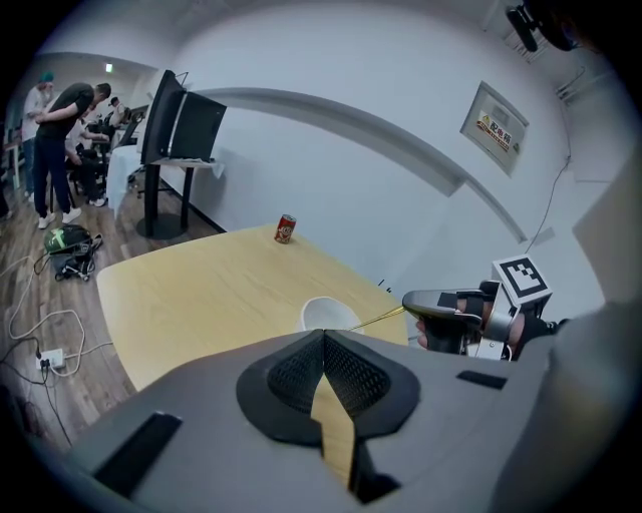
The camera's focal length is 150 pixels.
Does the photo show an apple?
no

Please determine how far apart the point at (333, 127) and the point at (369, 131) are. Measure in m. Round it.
roughly 0.26 metres

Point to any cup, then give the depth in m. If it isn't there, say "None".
(324, 313), 0.24 metres

